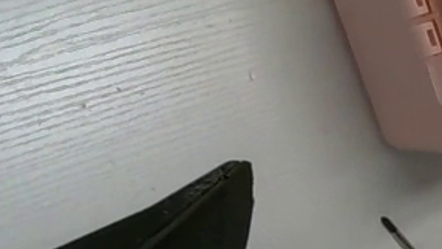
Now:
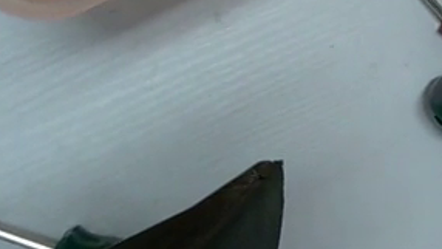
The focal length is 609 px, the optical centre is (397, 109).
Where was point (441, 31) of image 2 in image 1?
out of view
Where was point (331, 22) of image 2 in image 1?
out of view
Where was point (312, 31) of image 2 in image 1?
out of view
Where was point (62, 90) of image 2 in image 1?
out of view
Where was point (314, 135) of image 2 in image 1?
out of view
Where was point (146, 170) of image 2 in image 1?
out of view
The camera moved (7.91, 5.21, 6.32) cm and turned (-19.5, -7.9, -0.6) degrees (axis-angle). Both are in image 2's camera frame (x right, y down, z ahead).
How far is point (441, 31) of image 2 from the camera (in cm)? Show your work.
Match in image 1: out of view, so can't triangulate
Depth ≈ 36.5 cm
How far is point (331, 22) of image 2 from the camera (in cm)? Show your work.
Match in image 1: out of view, so can't triangulate
Depth ≈ 33.7 cm
